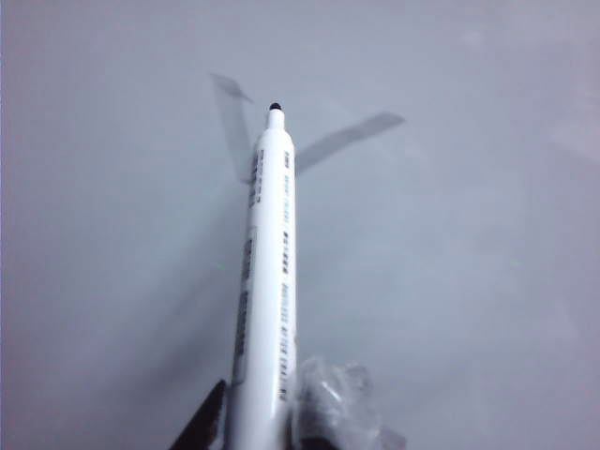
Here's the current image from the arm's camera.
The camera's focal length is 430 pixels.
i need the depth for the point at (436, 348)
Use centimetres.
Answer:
It's roughly 21.9 centimetres from the lens.
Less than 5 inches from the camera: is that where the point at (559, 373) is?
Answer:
no
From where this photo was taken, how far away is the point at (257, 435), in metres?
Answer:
The camera is 0.086 metres from the point at (257, 435).
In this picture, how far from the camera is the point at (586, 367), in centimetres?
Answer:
Close to 20.4 centimetres.
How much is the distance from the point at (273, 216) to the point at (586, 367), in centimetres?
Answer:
~17.9 centimetres
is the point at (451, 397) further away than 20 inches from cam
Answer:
no
